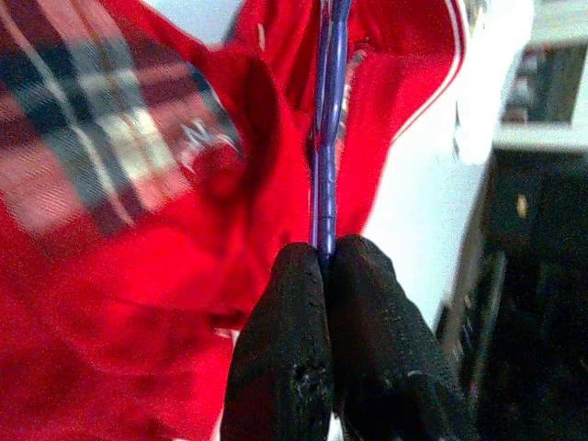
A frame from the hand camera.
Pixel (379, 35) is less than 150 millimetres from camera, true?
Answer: nope
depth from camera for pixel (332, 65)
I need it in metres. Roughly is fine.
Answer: 0.09
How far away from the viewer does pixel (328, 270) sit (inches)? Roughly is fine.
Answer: 4
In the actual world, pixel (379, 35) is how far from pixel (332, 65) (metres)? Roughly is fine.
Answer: 0.18
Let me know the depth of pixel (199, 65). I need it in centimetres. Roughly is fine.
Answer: 17
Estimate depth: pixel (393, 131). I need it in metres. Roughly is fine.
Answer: 0.25
